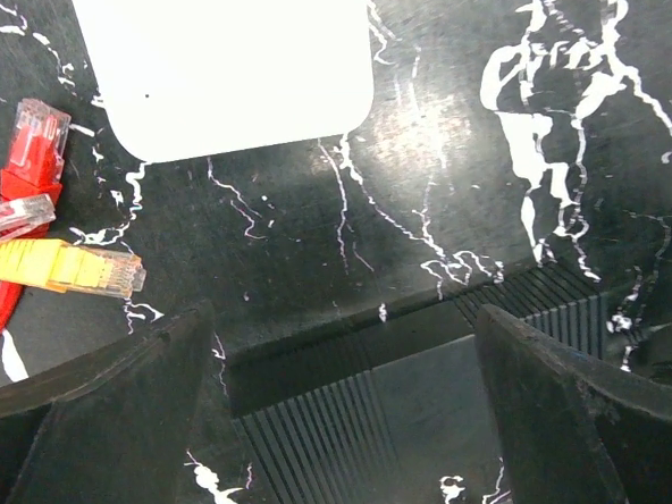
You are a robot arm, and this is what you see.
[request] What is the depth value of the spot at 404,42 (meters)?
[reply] 0.153 meters
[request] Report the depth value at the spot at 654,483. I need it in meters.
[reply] 0.061 meters
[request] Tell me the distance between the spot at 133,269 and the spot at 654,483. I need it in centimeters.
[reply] 12.3 centimeters
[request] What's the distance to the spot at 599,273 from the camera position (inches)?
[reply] 7.9 inches
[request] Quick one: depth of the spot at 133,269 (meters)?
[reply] 0.135 meters
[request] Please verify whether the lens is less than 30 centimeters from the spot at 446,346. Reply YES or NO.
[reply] YES
